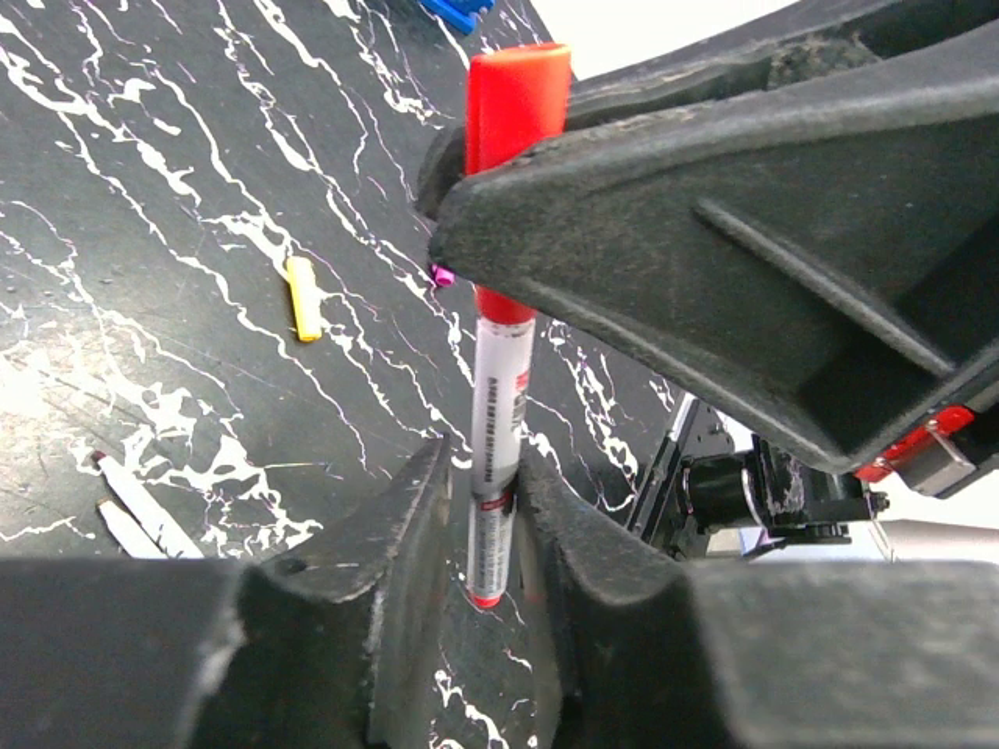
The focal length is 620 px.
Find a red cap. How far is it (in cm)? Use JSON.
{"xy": [514, 110], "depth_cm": 7.6}
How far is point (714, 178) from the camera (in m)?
0.080
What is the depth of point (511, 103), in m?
0.075
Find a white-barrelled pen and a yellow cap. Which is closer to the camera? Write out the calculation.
White-barrelled pen: at (497, 423), depth ≈ 11.6 cm
Yellow cap: at (305, 298), depth ≈ 31.1 cm
Compare the depths: 11.6 < 31.1
Answer: white-barrelled pen
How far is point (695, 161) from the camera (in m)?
0.078
